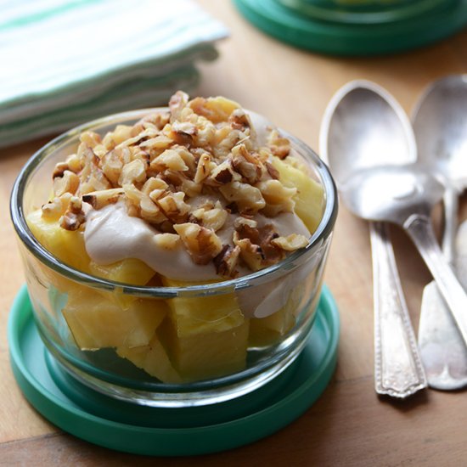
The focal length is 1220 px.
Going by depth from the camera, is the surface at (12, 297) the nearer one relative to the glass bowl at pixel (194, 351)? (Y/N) N
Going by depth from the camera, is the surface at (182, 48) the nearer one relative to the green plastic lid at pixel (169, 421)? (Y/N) N
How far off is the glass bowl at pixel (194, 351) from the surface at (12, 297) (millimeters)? 115
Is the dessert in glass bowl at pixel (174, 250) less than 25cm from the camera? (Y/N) N
